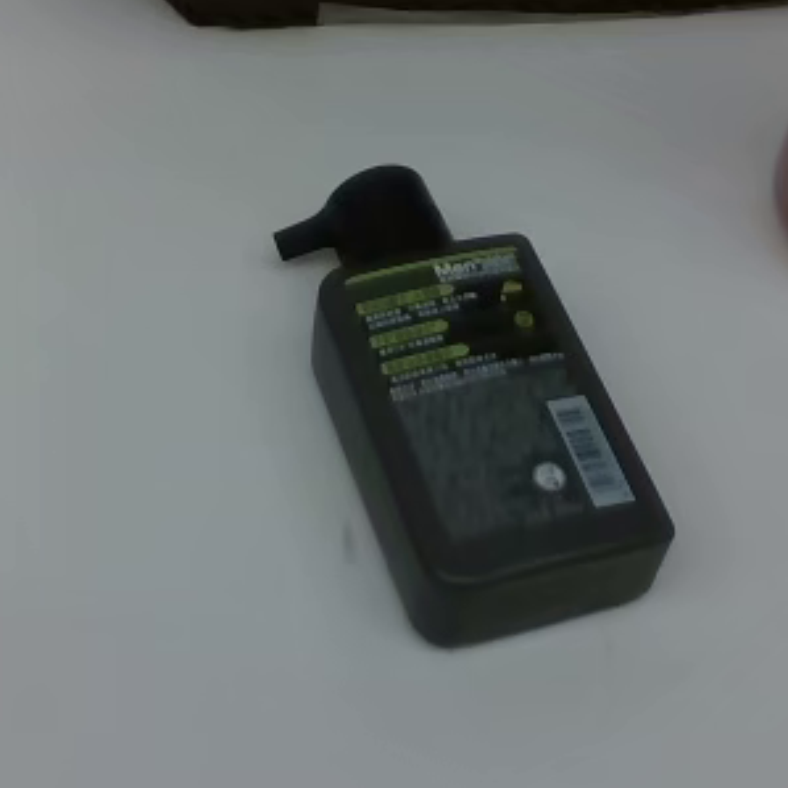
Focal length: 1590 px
Q: Can the hand, opened 9 cm, get around the flask at pixel <483, 430>? Answer yes or no.
A: Yes.
Q: How far is the flask at pixel <483, 430> from where the picture was taken? Tell me briefly.
A: It's 39.6 cm away.
